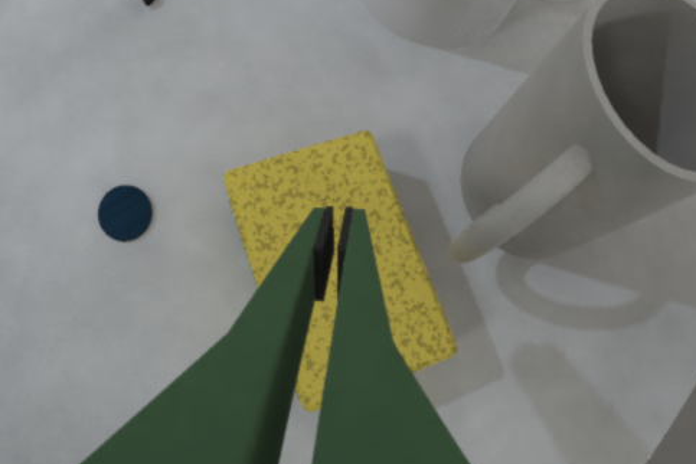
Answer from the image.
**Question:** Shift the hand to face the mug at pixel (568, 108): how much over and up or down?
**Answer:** 0.065m to the right and 0.025m up should do it.

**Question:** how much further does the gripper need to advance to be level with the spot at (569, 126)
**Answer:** 0.029m ahead.

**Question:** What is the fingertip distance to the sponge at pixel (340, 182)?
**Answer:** Approximately 0.070m.

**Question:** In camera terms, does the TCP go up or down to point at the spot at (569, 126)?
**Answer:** Camera frame says up.

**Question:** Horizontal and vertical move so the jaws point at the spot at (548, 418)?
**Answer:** Approximately 0.081m to the right and 0.117m down.

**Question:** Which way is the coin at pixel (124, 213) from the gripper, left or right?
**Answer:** Easy: left.

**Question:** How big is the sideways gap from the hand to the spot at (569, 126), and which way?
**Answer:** It comes to 0.066m to the right.

